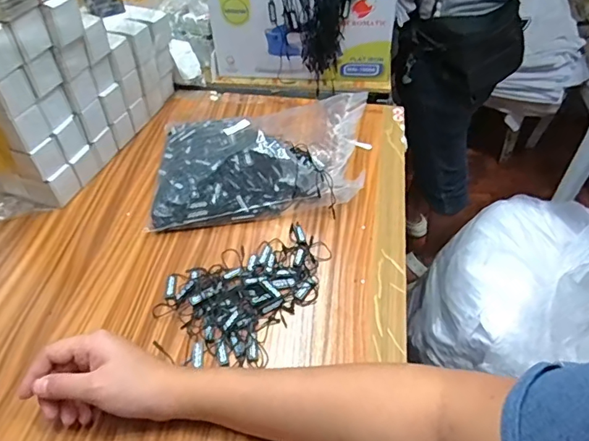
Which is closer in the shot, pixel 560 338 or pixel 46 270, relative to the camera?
pixel 46 270

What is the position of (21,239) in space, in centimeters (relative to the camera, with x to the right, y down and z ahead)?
(-31.5, 2.2, 55.9)

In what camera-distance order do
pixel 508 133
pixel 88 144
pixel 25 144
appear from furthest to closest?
1. pixel 508 133
2. pixel 88 144
3. pixel 25 144

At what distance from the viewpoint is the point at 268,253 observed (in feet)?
1.749

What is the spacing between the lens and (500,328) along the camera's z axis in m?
0.957

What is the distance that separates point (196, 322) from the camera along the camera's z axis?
475 millimetres

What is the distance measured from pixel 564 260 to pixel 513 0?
540mm

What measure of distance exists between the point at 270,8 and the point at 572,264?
77.0 centimetres

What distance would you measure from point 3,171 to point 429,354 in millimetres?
927

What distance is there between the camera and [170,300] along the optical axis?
0.497 meters

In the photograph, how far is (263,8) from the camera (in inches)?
26.73

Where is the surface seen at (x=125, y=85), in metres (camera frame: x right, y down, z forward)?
(-0.226, -0.181, 0.638)

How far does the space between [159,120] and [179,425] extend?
1.462ft

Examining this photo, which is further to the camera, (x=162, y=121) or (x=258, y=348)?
(x=162, y=121)

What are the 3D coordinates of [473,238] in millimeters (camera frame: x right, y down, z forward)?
(394, 39, 1051)

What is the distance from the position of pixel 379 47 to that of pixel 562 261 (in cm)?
61.9

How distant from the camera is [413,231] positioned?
1.677m

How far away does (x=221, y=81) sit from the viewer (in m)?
0.768

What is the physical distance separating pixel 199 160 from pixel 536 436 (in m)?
0.440

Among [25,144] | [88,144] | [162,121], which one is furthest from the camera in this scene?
[162,121]

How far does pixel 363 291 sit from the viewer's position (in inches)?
19.69

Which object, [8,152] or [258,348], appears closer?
[258,348]

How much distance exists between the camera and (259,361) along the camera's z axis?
450mm
